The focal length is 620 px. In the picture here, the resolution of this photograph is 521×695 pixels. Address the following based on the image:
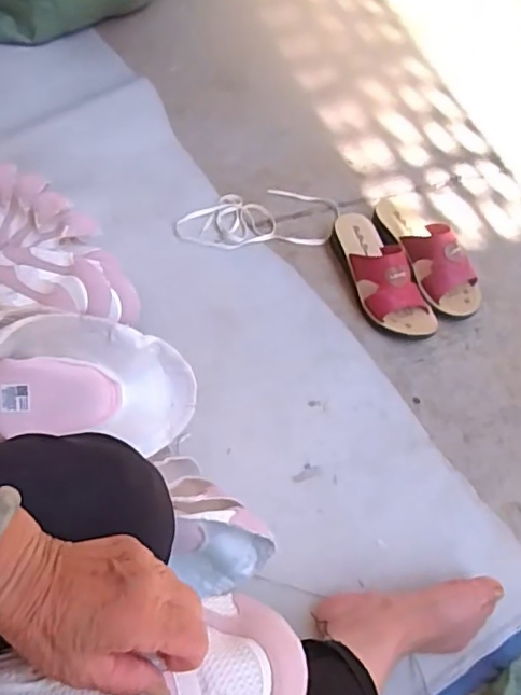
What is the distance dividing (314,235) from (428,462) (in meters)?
0.386

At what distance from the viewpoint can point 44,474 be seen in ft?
1.241

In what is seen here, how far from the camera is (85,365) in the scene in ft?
1.805

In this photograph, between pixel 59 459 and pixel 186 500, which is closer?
pixel 59 459

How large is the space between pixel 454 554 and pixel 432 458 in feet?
0.395

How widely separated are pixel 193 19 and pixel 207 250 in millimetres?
567

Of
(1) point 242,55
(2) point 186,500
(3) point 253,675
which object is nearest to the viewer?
(3) point 253,675

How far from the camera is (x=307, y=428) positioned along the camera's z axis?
813mm

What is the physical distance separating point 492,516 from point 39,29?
3.552 ft

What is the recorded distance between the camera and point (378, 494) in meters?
0.784

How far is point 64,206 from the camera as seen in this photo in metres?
0.783

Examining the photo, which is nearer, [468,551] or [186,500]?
[186,500]

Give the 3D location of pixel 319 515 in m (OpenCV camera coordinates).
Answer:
(0.066, 0.205, 0.761)

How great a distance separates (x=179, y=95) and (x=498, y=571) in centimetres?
89.9

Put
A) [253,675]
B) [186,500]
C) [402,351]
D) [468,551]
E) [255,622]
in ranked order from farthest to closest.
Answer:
[402,351]
[468,551]
[186,500]
[255,622]
[253,675]

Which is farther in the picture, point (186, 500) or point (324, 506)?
point (324, 506)

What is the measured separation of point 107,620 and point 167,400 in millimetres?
303

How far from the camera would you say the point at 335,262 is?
0.959 meters

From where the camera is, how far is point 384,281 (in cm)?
87.6

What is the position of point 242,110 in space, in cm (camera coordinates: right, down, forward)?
(-3.9, -41.0, 110.2)

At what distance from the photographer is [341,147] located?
1.089 meters

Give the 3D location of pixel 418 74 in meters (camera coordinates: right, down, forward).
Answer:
(0.281, -0.499, 1.209)

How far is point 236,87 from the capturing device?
3.725 ft
